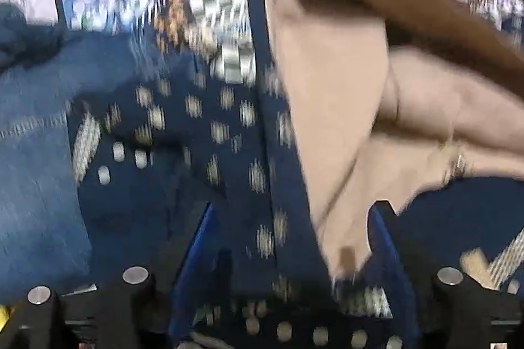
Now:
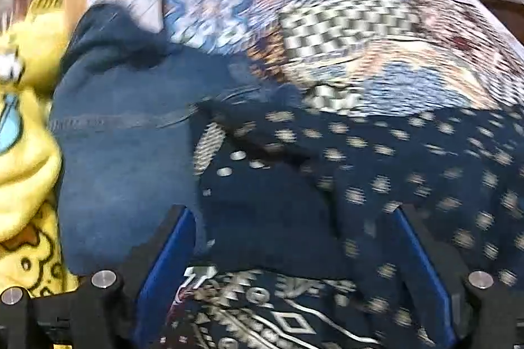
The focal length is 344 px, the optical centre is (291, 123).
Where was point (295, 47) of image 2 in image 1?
[199, 8]
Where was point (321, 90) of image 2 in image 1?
[223, 53]
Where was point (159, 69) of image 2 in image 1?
[54, 62]
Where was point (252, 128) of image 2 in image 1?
[117, 116]
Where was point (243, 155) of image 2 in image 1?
[122, 149]
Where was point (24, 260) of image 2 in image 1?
out of view
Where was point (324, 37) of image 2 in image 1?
out of view
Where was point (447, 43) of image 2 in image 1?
out of view
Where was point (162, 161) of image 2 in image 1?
[54, 169]
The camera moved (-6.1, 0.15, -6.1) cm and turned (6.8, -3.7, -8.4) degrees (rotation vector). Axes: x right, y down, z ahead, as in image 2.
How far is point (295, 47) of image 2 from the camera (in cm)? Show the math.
Same point in image 1: (199, 8)
Lens distortion: too large to triangulate
Depth by eye ≈ 40.5 cm
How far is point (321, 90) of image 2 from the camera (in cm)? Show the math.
Same point in image 1: (223, 53)
Lens distortion: small
With the camera's turn undone = (223, 53) rotated by (-6.8, 3.7, 8.4) degrees = (254, 88)
Parallax in x = 254 - 321 = -67 px
Pixels from centre = 254 - 291 = -37 px
Depth = (focal length · move right - pixels from centre · move ahead) / parallax = (344 · (-6.1) - (-37) · (-6.1)) / (-67) = (-2098.4 - 225.7) / (-67) = -2324.1 / (-67) = 34.7 cm
